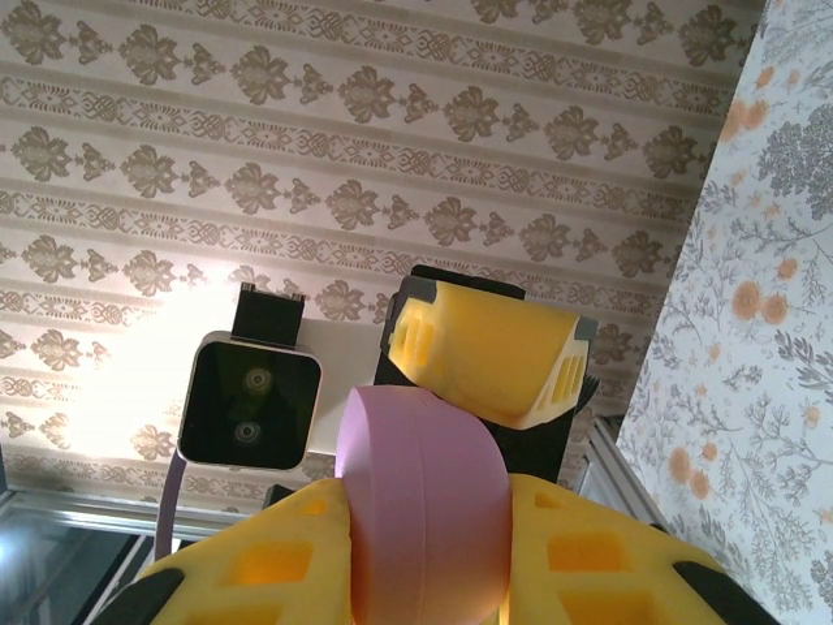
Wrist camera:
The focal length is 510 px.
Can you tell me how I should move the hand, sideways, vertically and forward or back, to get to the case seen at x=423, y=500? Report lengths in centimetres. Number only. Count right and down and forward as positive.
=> -0.1, -1.2, -1.0
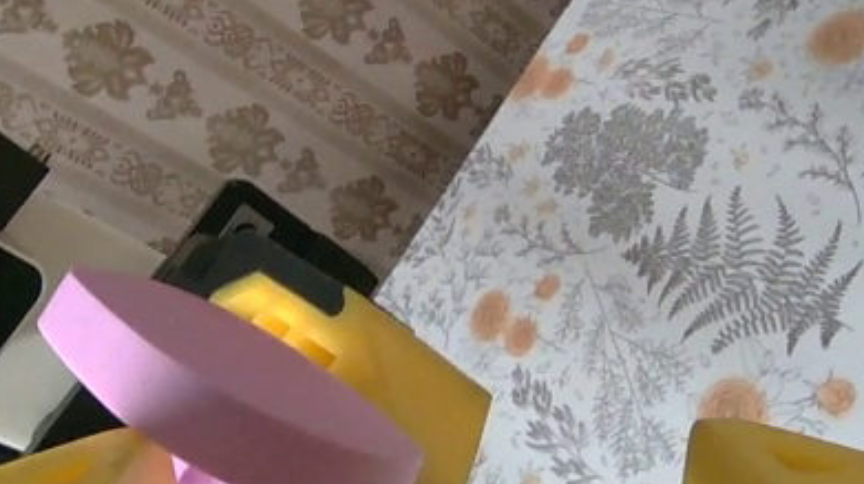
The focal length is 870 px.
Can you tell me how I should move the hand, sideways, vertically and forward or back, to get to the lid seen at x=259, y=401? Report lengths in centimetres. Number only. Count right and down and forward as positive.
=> -1.8, -0.7, 0.2
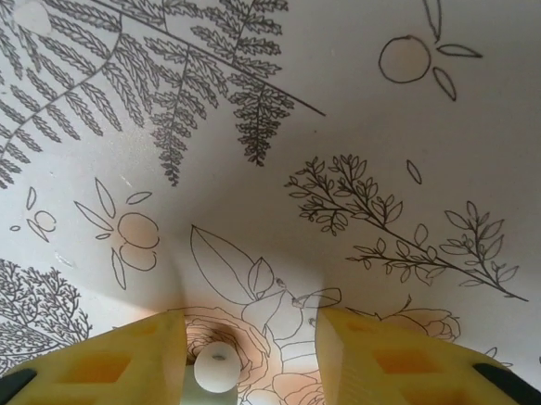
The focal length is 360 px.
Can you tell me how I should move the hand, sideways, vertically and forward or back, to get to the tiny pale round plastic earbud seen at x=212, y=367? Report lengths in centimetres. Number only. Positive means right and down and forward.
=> -1.1, 1.6, 0.1
